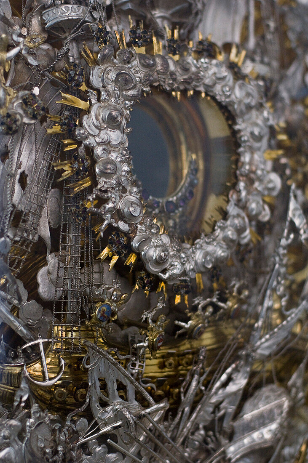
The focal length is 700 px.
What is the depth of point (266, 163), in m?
0.99
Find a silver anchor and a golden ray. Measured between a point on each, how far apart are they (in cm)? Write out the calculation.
Silver anchor: pixel (44, 365), depth ≈ 78.9 cm
Golden ray: pixel (73, 101), depth ≈ 80.7 cm
Difference in the image plane ≈ 30.1 cm
Depth difference = 80.7 − 78.9 = 1.8 cm
Total distance = √(difference in the image plane² + depth difference²) = √(30.1² + 1.8²) = 30.2 cm
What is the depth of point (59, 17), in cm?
79.2
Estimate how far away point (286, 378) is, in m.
1.01
